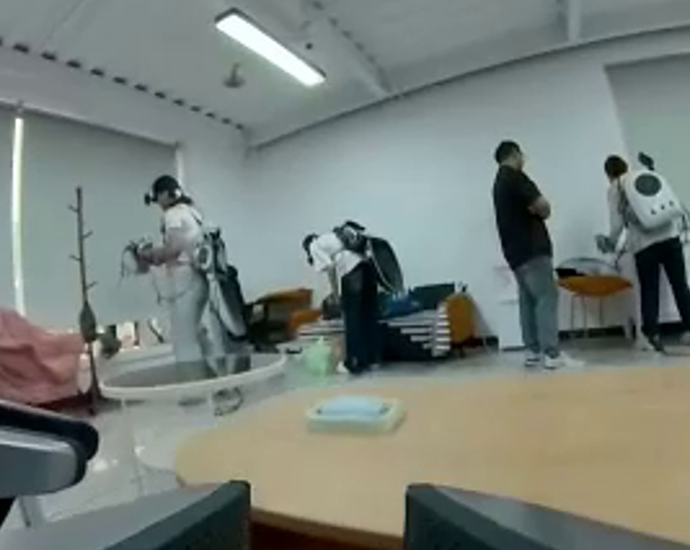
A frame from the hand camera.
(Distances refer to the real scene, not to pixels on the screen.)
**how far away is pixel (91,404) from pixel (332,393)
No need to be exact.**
The actual distance between pixel (332,393) and pixel (91,404) is close to 2.7 metres.

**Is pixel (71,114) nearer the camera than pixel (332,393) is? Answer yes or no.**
no

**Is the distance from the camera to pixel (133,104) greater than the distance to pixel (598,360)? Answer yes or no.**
yes

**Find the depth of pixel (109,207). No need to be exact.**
The camera's distance to pixel (109,207) comes out to 3.3 metres.

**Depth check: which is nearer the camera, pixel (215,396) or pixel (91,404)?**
Looking at pixel (215,396) and pixel (91,404), the camera sits closer to pixel (215,396).

